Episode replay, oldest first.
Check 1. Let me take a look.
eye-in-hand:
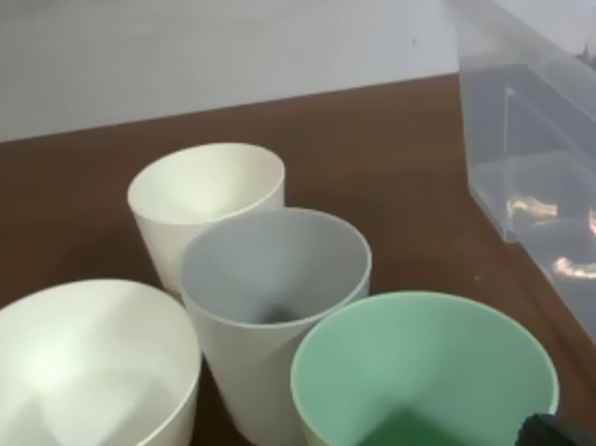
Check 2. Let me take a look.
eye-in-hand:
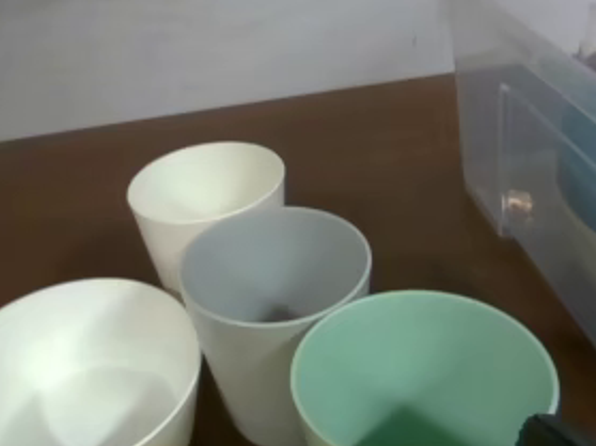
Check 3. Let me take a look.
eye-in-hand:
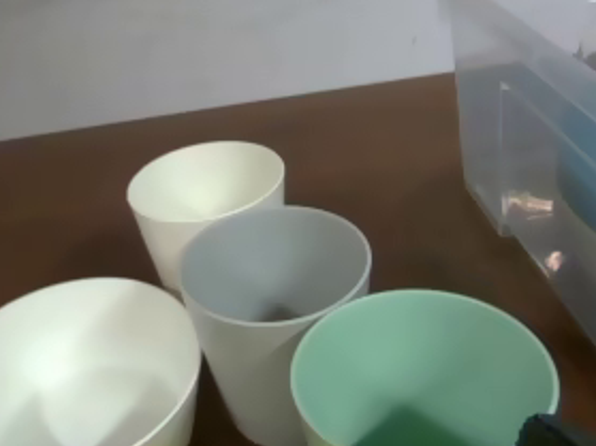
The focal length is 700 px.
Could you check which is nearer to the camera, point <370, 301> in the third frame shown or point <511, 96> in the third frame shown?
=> point <370, 301> in the third frame shown
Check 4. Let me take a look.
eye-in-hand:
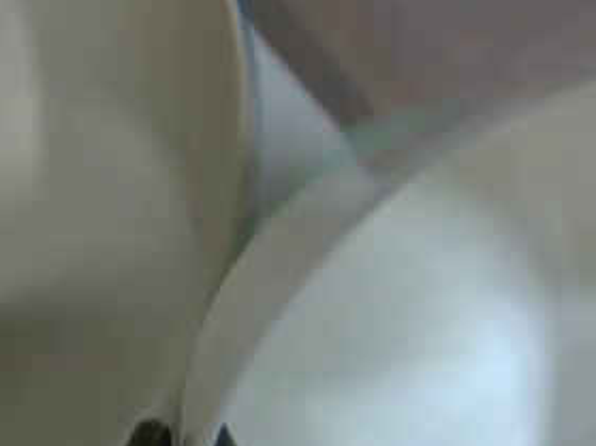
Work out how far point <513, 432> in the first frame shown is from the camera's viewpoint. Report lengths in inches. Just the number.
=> 9.4
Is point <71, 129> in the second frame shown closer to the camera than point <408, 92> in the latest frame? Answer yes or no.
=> No
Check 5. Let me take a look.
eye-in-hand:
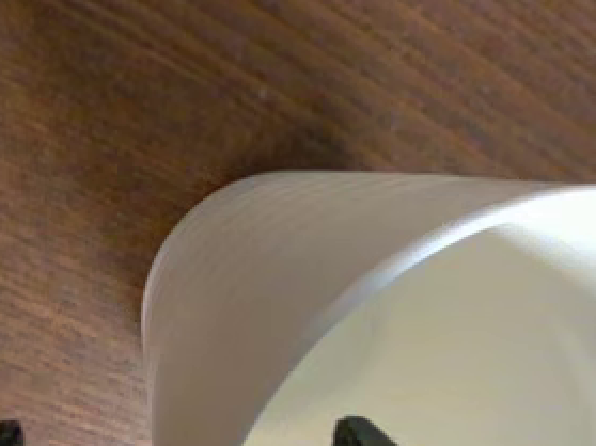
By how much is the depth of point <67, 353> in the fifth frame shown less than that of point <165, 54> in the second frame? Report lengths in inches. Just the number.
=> 17.7
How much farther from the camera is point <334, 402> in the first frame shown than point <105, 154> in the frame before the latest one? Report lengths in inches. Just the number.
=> 3.0
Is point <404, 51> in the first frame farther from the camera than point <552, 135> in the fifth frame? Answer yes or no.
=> Yes
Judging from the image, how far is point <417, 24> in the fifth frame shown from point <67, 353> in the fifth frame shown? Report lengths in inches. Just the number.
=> 4.0
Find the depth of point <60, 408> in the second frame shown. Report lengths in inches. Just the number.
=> 12.9
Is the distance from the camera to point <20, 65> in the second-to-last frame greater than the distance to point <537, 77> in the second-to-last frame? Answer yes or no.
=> No
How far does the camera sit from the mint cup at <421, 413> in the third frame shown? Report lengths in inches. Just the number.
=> 10.8
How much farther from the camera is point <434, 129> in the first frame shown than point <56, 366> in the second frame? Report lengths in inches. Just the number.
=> 7.7
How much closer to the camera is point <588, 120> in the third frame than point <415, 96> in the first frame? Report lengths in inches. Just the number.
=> 12.8
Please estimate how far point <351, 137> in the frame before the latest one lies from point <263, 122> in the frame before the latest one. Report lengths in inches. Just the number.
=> 1.1
